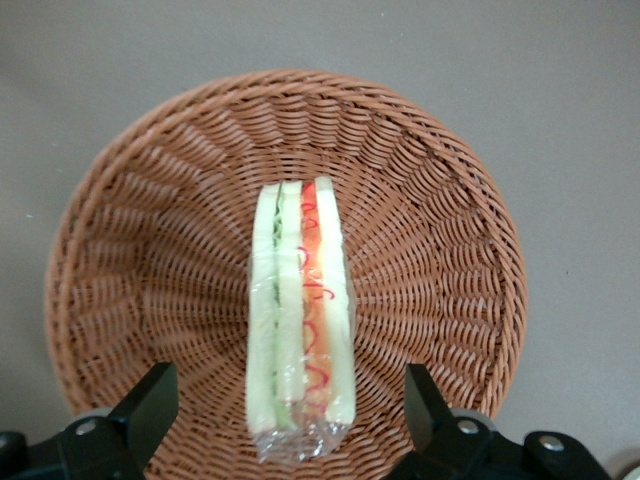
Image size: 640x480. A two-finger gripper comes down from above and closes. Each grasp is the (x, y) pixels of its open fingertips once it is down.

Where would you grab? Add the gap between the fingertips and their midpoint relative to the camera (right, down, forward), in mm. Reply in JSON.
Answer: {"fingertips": [[237, 319], [362, 323]], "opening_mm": 63, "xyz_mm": [-11, 39, 197]}

